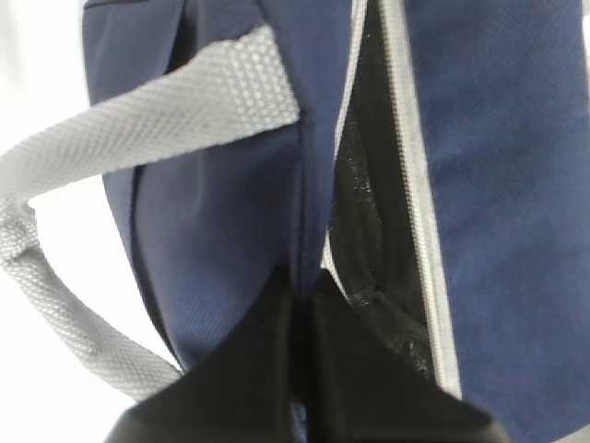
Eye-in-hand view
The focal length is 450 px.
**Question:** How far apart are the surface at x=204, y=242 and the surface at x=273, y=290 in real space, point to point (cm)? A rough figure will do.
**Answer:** 4 cm

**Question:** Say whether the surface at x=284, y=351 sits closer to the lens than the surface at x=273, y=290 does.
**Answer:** yes

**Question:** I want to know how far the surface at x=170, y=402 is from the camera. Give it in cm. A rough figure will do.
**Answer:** 6 cm

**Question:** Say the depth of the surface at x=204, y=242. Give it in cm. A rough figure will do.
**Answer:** 13 cm

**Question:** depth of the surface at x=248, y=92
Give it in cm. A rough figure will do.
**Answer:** 11 cm

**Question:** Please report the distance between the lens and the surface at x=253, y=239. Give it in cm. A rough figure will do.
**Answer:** 13 cm

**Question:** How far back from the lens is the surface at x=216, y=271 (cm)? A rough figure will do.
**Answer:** 13 cm

